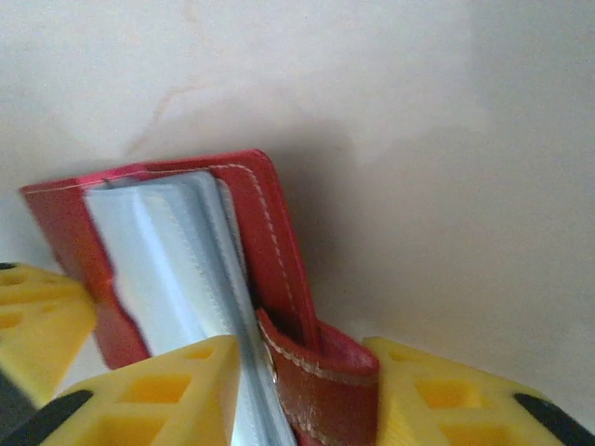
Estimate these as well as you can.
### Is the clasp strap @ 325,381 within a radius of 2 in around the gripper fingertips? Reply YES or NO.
YES

